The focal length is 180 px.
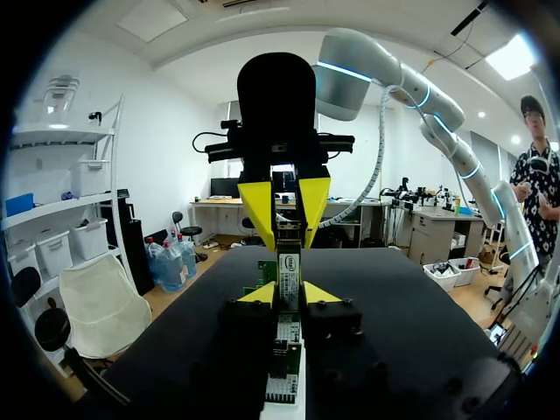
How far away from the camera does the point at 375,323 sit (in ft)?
0.951

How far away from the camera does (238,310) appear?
2.85 inches

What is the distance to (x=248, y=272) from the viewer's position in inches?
20.55

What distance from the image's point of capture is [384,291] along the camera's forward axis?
393mm

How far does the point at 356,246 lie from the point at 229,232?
7.470 ft

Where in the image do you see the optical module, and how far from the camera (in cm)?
[289, 269], 10.8 cm

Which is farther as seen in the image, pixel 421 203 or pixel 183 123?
pixel 183 123

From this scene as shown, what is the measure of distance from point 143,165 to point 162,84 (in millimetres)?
1158

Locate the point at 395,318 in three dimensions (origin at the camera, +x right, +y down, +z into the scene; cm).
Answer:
(22.4, 21.7, 29.1)

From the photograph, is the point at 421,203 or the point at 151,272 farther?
the point at 421,203

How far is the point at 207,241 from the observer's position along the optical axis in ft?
9.772

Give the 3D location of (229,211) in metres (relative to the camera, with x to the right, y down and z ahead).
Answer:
(-1.087, -0.049, 3.283)

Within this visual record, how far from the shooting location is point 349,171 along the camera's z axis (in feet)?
9.315

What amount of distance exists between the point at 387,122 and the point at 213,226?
12.091ft

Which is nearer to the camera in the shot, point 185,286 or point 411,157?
point 185,286

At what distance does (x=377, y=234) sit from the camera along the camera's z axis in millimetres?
2628

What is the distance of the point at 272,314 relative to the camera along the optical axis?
0.079m

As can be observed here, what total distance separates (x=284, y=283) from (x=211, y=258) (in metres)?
2.562
